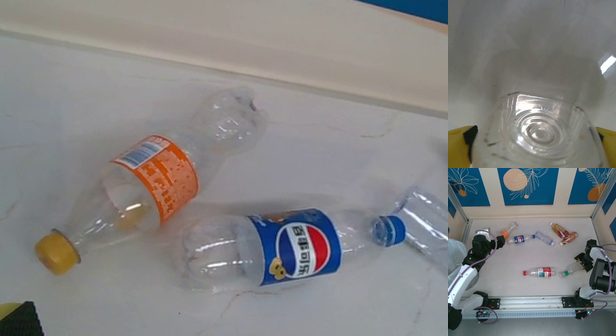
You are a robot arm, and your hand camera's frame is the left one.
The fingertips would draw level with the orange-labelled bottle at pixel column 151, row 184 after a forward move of 225 mm.
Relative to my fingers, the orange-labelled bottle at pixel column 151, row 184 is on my left.
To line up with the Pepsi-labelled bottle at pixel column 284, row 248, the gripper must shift right.
